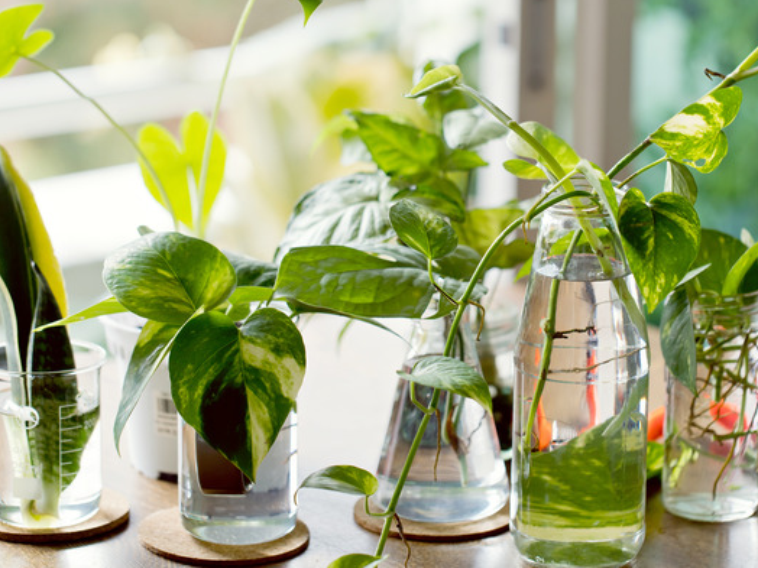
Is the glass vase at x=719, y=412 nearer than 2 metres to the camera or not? Yes.
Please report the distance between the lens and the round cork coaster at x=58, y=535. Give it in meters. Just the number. 1.069
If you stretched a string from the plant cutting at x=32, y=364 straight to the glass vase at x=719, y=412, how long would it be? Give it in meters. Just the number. 0.404
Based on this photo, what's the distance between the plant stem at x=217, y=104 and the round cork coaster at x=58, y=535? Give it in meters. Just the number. 0.269
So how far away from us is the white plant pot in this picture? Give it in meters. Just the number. 1.146
